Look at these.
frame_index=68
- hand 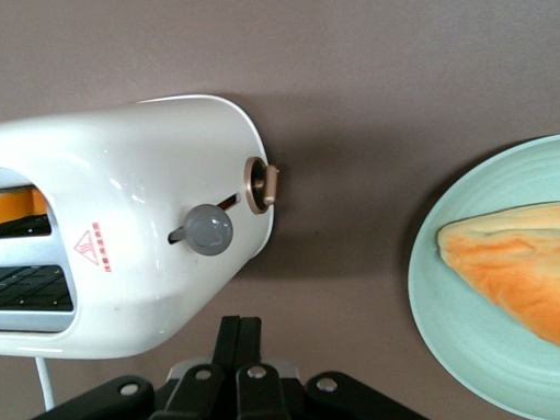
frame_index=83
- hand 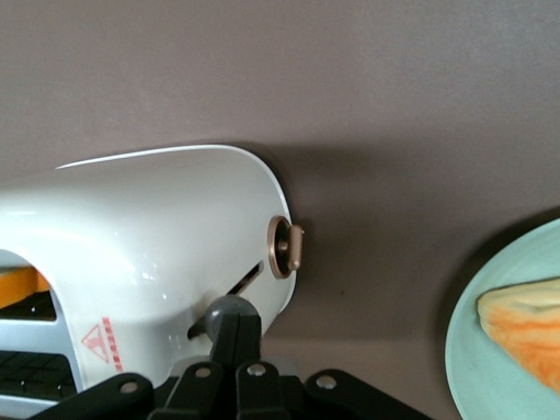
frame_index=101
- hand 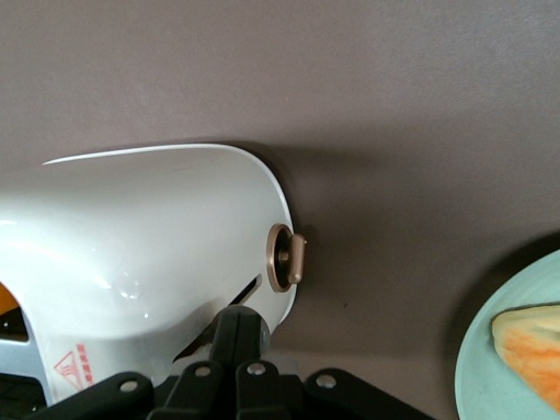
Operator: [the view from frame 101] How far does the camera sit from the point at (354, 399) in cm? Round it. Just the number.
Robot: 10
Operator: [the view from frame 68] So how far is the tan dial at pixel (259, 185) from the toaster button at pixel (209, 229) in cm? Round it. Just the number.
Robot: 10
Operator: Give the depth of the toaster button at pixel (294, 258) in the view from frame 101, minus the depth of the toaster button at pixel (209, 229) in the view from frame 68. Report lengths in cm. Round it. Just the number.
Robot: 6
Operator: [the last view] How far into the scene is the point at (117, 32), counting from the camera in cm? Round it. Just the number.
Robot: 29
